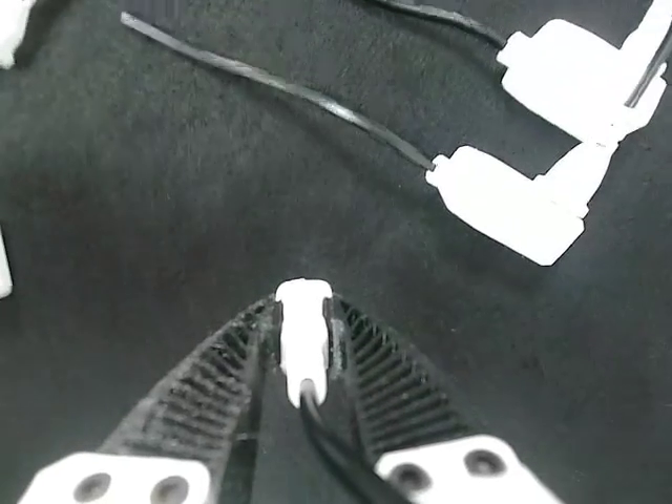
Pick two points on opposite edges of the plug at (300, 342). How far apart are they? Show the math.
Actual size ≈ 1.2 cm
Endpoints: (280, 342), (329, 342)
Size in the image = 329 − 280 = 49 px
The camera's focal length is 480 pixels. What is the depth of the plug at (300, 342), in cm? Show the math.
Depth = focal length × actual size ÷ size in the image = 480 × 1.2 ÷ 49 = 11.8 cm
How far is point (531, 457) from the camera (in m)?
0.203
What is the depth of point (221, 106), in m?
0.187
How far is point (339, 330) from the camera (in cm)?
11.8
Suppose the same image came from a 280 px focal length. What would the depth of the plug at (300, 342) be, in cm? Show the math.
Depth = focal length × actual size ÷ size in the image = 280 × 1.2 ÷ 49 = 6.9 cm
